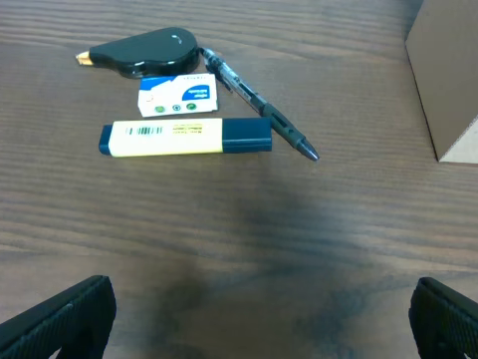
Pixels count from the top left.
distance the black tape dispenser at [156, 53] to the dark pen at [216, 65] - 5 cm
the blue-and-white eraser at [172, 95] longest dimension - 6 cm
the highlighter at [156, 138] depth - 21 cm
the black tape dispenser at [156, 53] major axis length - 10 cm
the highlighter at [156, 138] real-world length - 11 cm
